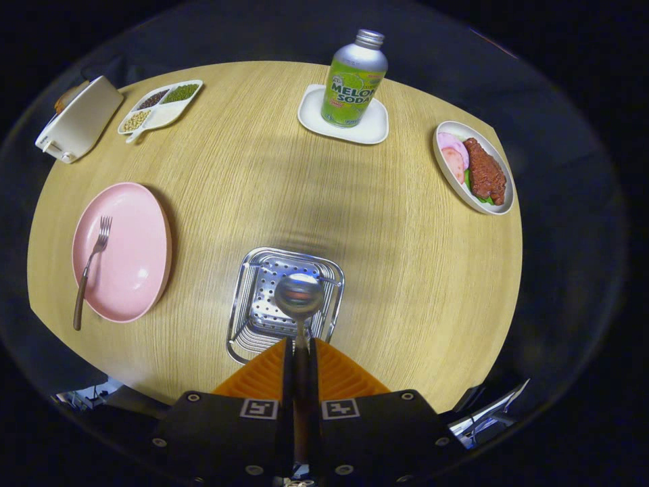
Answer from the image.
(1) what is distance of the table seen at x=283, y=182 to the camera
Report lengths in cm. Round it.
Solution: About 26 centimetres.
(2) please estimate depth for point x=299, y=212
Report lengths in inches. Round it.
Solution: Its depth is about 10 inches.
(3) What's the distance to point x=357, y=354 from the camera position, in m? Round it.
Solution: Looks like 0.25 metres.
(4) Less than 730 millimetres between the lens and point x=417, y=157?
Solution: Yes.
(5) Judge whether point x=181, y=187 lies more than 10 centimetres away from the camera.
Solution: Yes.
